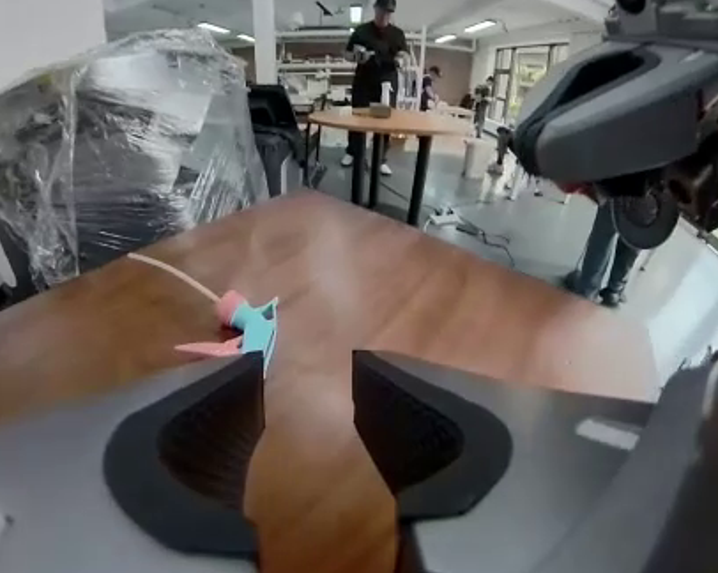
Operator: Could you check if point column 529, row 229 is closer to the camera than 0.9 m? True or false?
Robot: false
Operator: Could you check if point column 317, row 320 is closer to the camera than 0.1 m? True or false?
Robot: false
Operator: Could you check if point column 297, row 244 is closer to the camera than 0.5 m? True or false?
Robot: true
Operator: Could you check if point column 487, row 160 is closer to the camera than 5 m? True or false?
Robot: true
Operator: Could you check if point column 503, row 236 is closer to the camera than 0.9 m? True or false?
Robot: false
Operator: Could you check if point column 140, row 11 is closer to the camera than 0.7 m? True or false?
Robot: false
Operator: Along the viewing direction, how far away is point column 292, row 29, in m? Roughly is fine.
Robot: 2.5 m
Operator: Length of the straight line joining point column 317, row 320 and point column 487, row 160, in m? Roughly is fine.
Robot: 3.1 m
